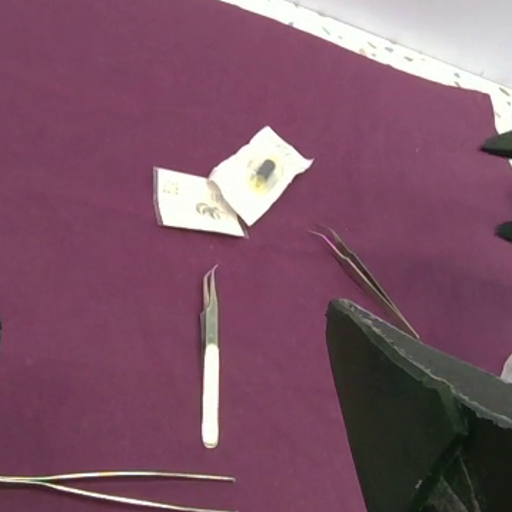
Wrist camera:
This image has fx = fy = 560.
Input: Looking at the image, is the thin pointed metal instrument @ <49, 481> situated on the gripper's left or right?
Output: Left
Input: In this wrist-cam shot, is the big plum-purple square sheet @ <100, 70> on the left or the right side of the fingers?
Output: Left
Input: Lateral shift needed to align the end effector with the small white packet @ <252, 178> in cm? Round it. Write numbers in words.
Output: Six centimetres right
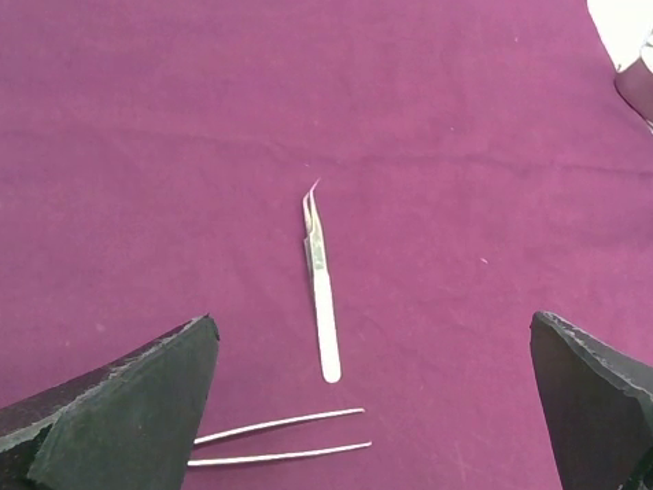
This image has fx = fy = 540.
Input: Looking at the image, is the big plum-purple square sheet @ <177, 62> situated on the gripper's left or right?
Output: Left
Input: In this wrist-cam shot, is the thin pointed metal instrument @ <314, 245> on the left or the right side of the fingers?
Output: Left
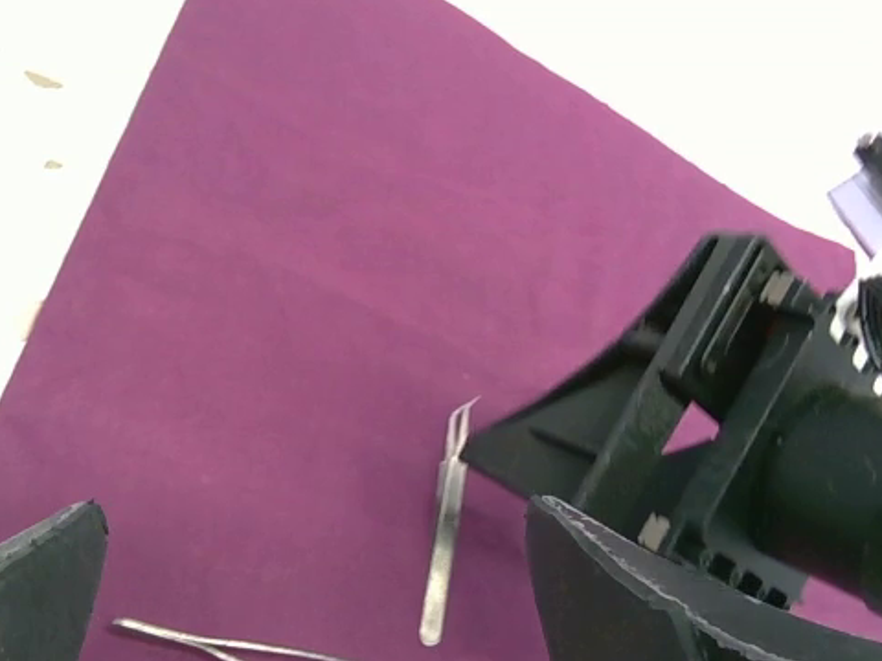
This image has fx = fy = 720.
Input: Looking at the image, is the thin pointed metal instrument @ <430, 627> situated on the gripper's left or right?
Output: Right
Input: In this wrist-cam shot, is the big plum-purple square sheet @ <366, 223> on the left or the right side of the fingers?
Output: Right
